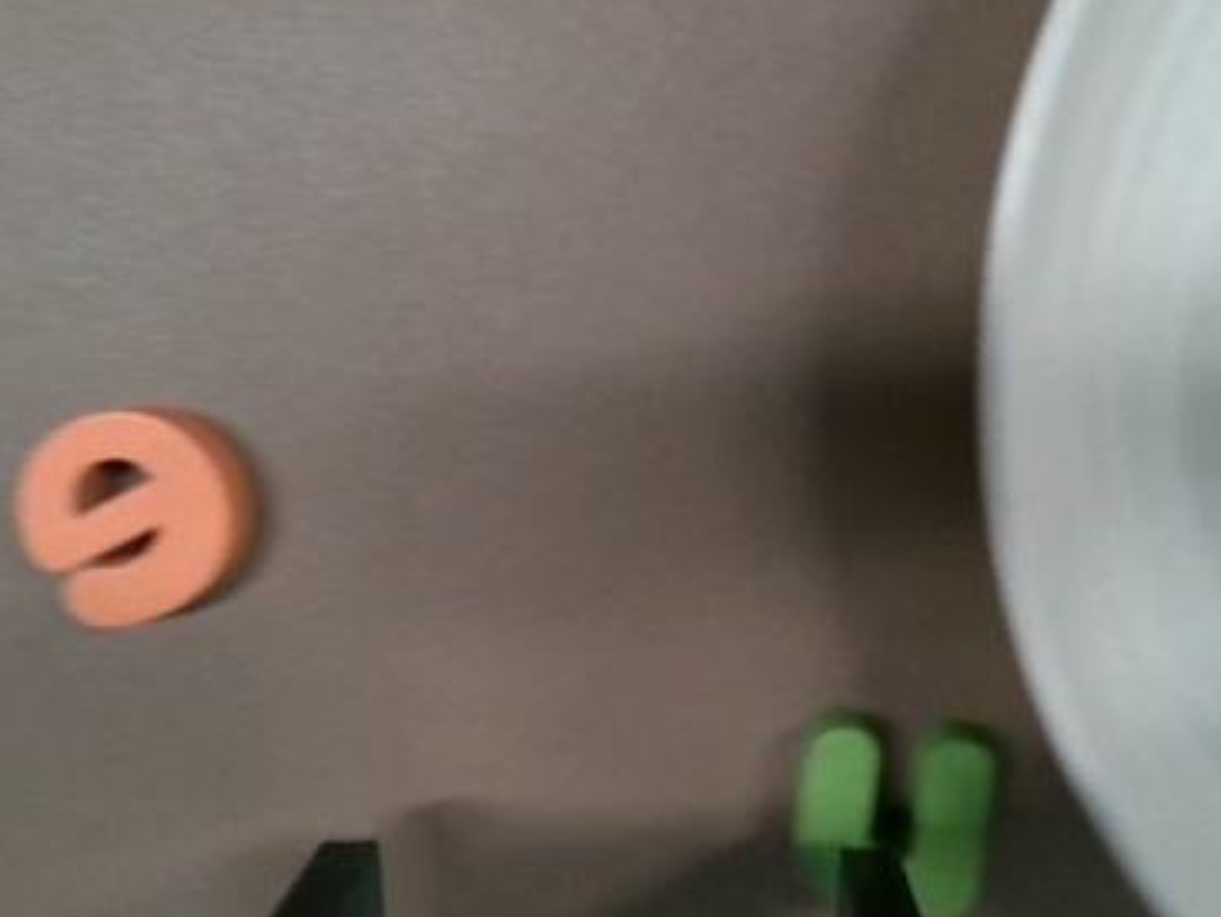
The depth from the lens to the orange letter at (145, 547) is 16 cm.
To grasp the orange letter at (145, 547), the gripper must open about 3 cm.
